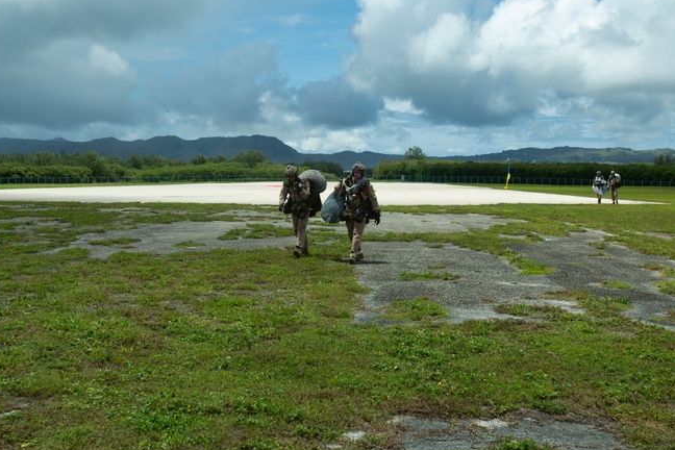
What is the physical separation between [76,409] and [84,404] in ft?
0.47

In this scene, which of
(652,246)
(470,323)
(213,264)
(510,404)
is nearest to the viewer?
(510,404)

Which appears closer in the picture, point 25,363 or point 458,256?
point 25,363

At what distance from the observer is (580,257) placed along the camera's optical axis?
20682mm

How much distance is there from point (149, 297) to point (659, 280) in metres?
11.8

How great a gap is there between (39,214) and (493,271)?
89.9ft

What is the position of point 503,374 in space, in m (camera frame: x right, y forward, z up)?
(2.06, 8.71, -1.85)

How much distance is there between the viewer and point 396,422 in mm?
7096

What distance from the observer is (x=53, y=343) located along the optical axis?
9.32 metres

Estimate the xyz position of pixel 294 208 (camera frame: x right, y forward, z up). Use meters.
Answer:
(-1.20, 18.50, 0.45)

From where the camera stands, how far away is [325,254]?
19874mm

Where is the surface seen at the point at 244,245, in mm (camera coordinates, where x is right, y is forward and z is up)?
(-3064, 21983, -661)

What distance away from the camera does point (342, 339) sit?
10.1m

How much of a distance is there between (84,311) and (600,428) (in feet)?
27.2

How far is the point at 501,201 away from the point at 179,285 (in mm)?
44523

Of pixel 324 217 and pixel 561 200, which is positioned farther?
pixel 561 200

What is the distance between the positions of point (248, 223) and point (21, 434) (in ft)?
78.4

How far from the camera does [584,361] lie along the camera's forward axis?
9.27 meters

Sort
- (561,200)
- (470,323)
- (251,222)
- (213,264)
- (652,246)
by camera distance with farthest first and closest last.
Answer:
(561,200), (251,222), (652,246), (213,264), (470,323)

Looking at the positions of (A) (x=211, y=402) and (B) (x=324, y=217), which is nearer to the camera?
(A) (x=211, y=402)

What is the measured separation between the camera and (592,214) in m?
41.0

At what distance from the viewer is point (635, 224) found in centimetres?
3365

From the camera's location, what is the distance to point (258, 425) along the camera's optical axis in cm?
672
